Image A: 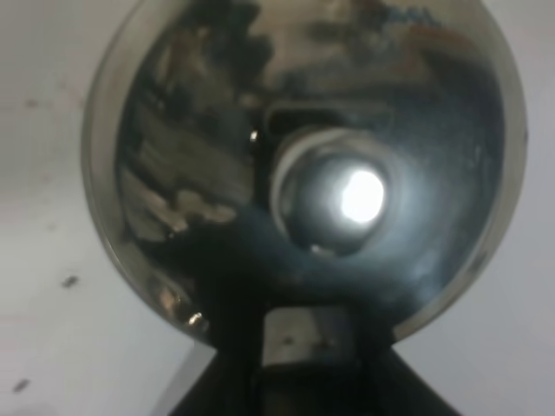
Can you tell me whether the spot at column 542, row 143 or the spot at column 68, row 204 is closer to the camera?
the spot at column 68, row 204

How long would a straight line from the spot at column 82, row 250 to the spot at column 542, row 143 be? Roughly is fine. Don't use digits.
twelve inches

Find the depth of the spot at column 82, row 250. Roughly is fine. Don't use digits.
ten inches

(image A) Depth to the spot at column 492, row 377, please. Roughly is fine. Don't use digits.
sixteen inches

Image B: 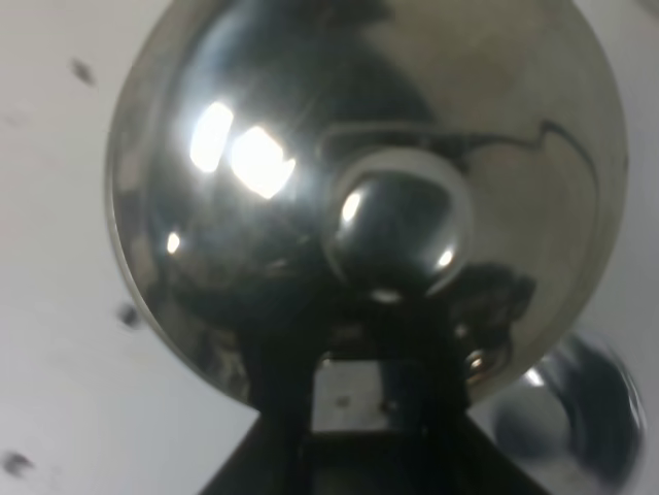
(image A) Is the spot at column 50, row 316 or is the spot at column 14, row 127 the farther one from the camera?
the spot at column 50, row 316

